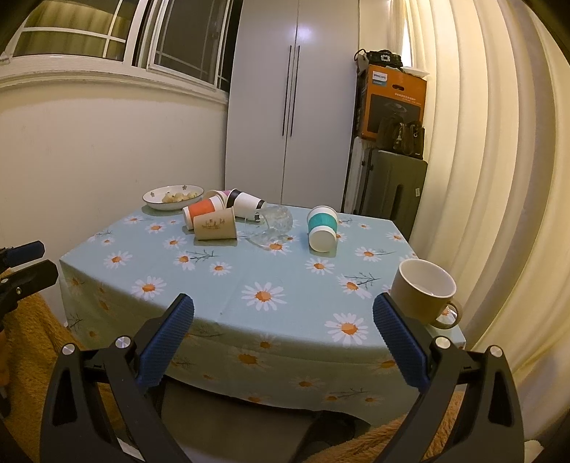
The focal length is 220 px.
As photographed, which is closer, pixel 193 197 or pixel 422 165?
pixel 193 197

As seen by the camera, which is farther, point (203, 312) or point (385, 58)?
point (385, 58)

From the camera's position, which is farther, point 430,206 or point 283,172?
point 283,172

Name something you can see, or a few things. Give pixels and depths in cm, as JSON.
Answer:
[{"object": "toppled teal-banded white paper cup", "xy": [322, 228], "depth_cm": 44.5}]

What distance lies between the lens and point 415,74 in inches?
41.42

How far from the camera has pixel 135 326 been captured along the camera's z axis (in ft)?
1.011

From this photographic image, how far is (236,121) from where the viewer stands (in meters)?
1.673

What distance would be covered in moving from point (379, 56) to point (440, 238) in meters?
1.249

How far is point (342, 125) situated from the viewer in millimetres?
1578

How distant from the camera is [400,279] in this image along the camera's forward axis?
28.2 cm

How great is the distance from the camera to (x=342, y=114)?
154.4cm

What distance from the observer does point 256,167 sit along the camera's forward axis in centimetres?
181.7

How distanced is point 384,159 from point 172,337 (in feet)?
4.389

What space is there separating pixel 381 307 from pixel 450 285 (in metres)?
0.261

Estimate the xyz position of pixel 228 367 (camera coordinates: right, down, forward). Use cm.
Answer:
(-9.2, 22.1, 30.6)

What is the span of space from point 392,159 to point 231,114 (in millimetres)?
1313

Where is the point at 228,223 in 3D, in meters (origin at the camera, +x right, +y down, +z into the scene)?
(-0.116, -0.016, 0.448)

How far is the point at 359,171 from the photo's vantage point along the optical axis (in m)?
1.472
